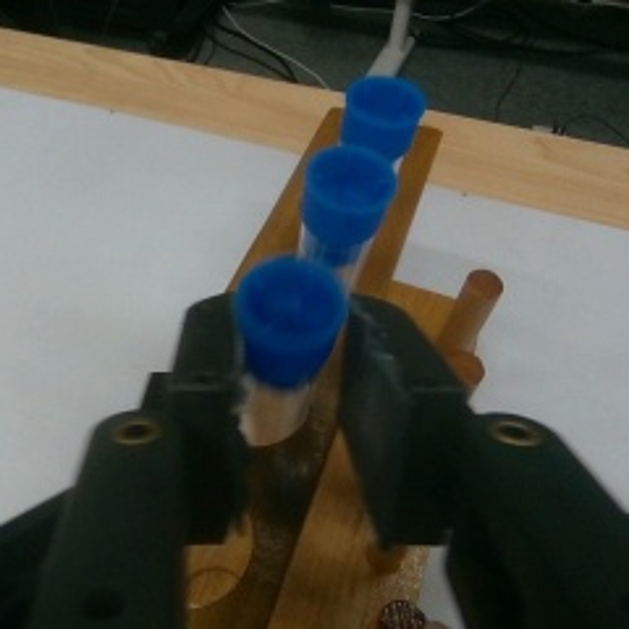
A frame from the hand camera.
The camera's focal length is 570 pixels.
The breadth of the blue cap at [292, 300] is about 1.4 centimeters.
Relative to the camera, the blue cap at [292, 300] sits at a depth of 8.1 centimeters.
